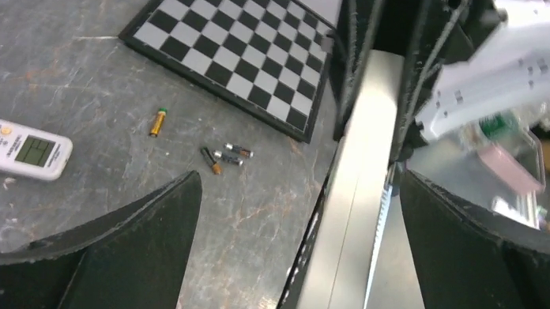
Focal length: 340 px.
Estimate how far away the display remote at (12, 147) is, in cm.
34.7
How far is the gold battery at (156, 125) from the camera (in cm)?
47.6
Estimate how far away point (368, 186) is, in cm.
12.6
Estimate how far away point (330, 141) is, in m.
0.612
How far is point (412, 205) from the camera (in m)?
0.130
